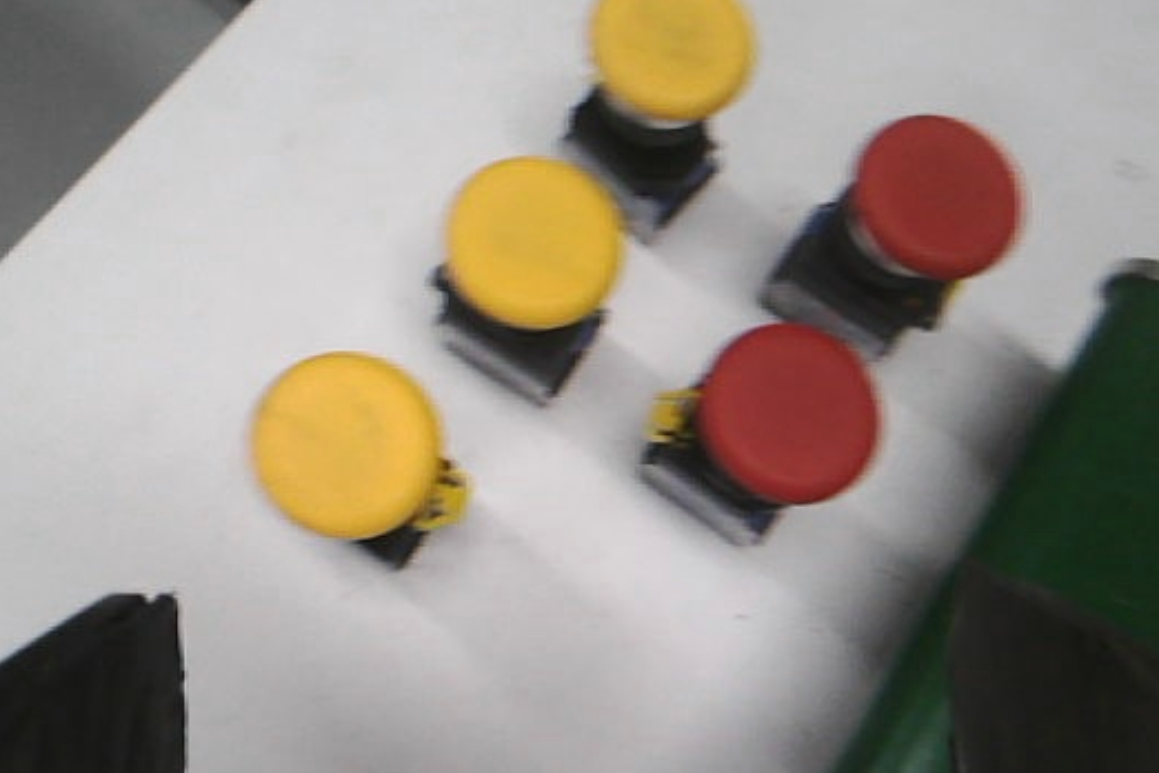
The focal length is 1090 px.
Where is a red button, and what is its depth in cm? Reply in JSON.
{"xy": [789, 412], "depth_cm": 22.3}
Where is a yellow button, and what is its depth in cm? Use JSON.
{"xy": [531, 229], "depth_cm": 22.8}
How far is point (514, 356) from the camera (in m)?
0.266
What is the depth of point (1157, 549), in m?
0.229
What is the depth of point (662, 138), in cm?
26.1
